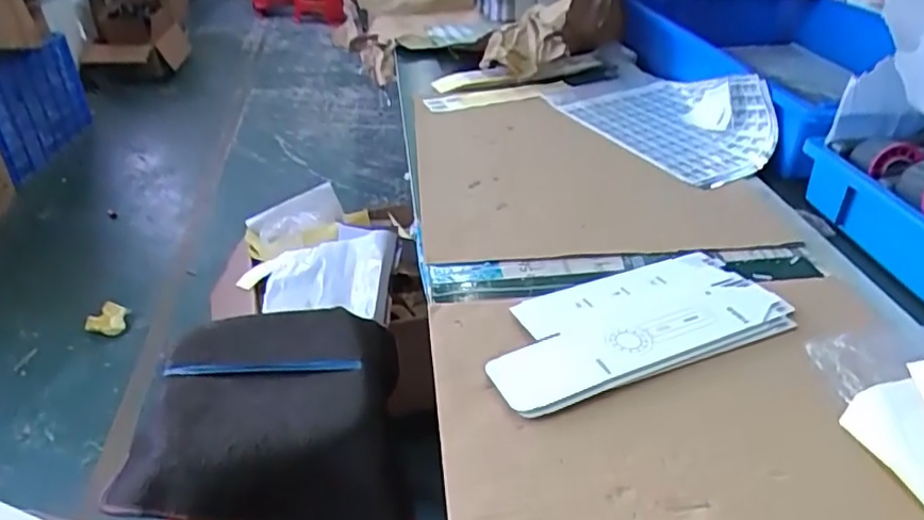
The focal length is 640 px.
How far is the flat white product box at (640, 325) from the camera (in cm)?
56.8
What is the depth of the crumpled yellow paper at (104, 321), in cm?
167.3
